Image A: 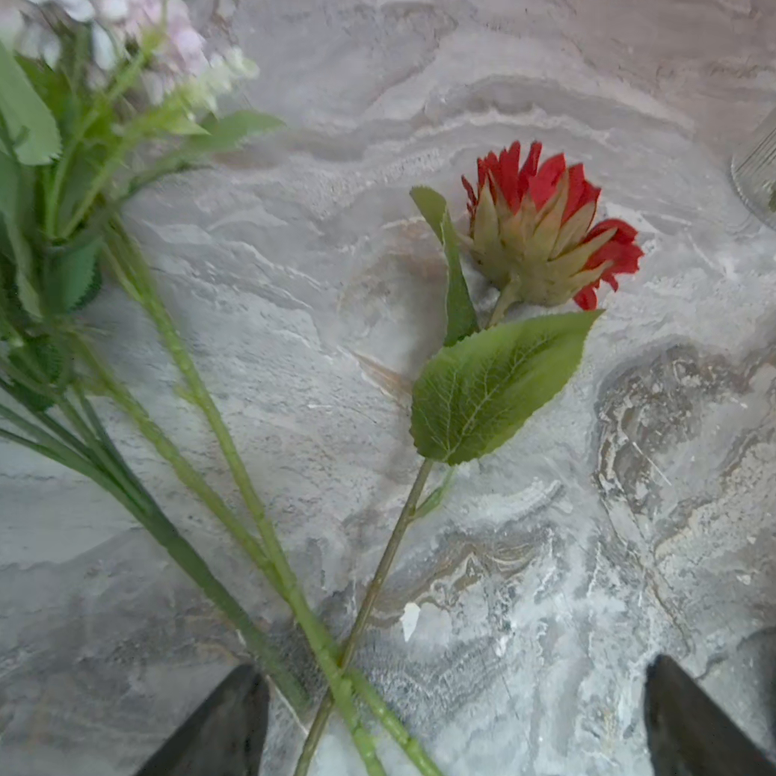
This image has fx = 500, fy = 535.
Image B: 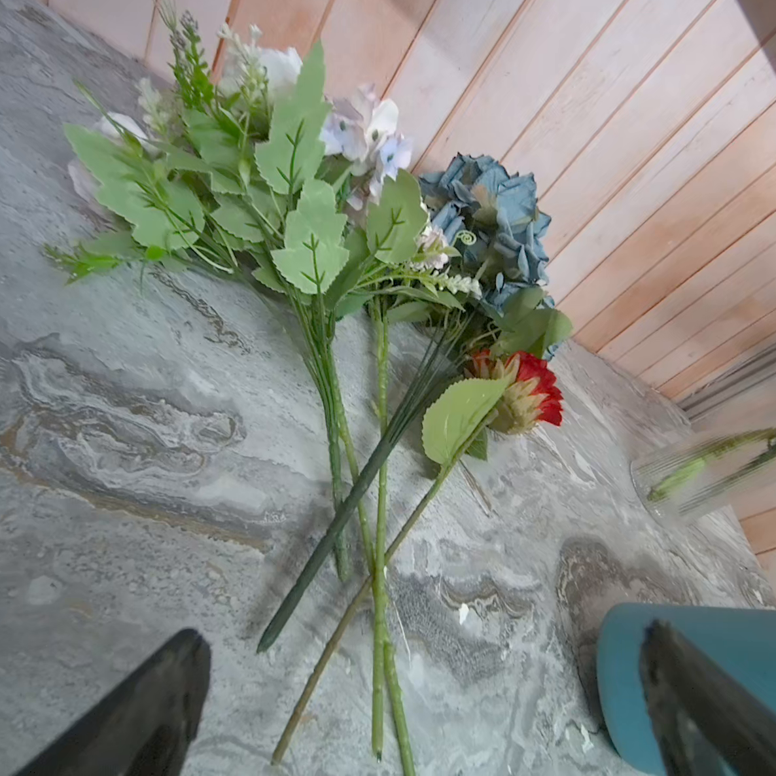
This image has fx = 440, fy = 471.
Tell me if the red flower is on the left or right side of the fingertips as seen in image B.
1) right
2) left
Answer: 1
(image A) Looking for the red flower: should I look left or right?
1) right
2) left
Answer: 1
